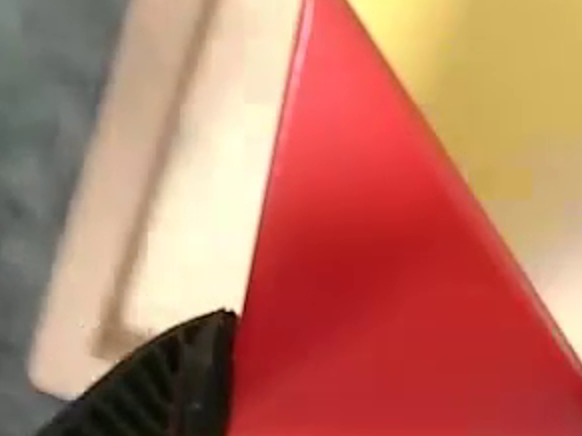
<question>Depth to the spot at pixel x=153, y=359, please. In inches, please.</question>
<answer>4.5 inches</answer>
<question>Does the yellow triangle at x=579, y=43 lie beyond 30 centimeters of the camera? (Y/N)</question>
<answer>N</answer>
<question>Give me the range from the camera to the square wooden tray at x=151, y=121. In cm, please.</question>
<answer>15.0 centimeters</answer>
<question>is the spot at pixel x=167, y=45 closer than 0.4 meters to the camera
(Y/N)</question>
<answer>Y</answer>
